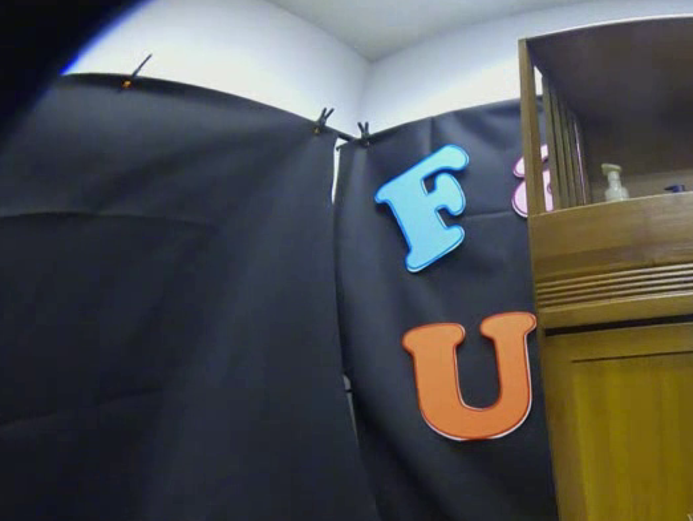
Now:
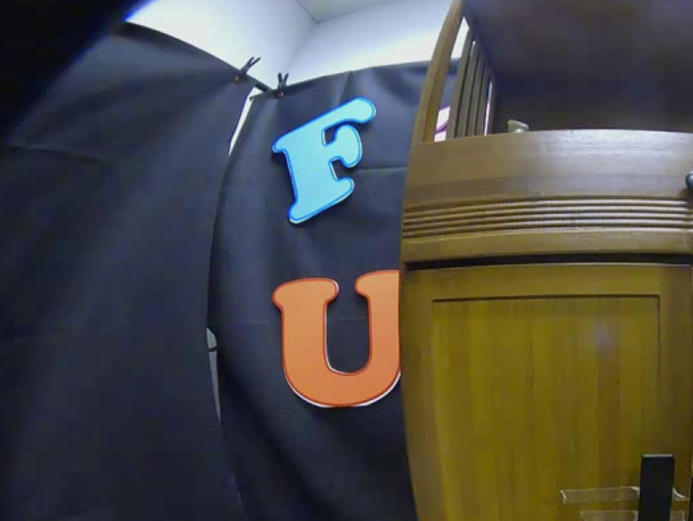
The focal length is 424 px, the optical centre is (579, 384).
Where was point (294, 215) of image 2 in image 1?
[410, 265]
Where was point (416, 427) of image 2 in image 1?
[562, 467]
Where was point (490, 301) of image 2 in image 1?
[622, 358]
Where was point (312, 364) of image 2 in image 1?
[446, 402]
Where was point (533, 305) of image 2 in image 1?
[659, 360]
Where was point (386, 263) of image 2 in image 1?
[506, 307]
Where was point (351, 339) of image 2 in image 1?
[481, 378]
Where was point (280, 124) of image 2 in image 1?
[376, 174]
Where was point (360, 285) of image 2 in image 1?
[485, 327]
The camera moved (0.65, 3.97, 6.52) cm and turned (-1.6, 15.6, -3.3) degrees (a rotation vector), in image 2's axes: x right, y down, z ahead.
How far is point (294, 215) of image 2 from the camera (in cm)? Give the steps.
Same point in image 1: (410, 265)
Lens distortion: too large to triangulate
Estimated depth ≈ 68.2 cm
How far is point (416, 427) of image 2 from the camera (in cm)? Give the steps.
Same point in image 1: (562, 467)
Lens distortion: too large to triangulate
Estimated depth ≈ 36.7 cm
